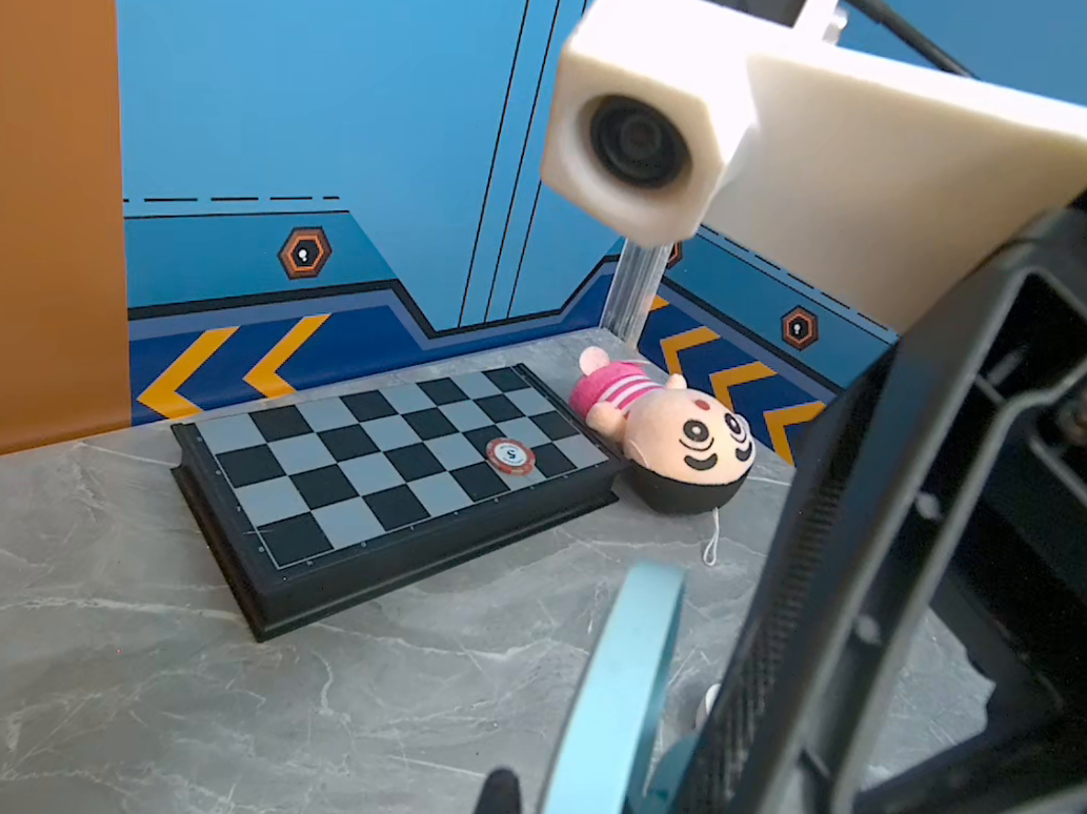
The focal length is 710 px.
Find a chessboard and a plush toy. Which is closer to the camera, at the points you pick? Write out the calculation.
Chessboard: at (342, 492), depth ≈ 48.0 cm
Plush toy: at (686, 445), depth ≈ 58.1 cm
Comparison: 48.0 < 58.1
Closer: chessboard
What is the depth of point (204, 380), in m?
0.582
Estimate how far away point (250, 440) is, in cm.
49.5
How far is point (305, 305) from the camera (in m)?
0.614
